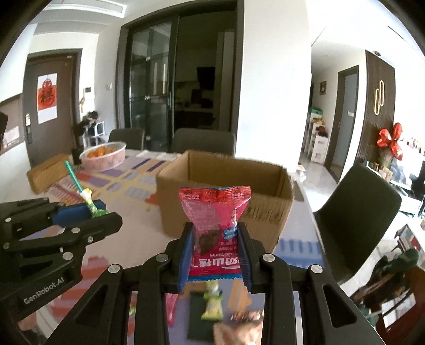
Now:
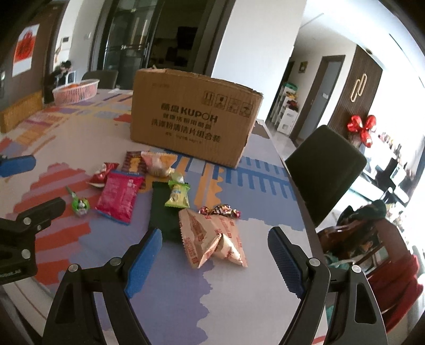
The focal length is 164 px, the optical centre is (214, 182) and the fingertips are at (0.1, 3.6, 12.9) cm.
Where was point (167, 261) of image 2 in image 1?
out of view
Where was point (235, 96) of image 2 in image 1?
[263, 207]
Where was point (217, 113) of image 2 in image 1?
[246, 221]
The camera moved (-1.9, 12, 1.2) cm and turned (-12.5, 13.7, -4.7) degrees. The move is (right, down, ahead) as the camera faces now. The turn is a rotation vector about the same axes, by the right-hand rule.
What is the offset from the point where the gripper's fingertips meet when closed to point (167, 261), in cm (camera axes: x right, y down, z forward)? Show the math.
In image 1: out of view, so can't triangulate
Depth: about 15.6 cm
Right of the camera: about -5.0 cm
Down from the camera: about 8.4 cm
From the fingertips = (right, down, depth) - fingertips = (-5.0, 8.4, 15.6) - (0.1, 3.6, 12.9) = (-5.1, 4.8, 2.7) cm
Between the fingers? no
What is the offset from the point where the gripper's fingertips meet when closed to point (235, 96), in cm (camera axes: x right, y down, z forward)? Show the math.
In image 1: (263, 207)
Lens distortion: too large to triangulate
Depth: about 23.1 cm
Right of the camera: about 3.2 cm
Down from the camera: about -13.5 cm
From the fingertips = (right, down, depth) - fingertips = (3.2, -13.5, 23.1) - (0.1, 3.6, 12.9) = (3.1, -17.1, 10.2) cm
Between the fingers? no
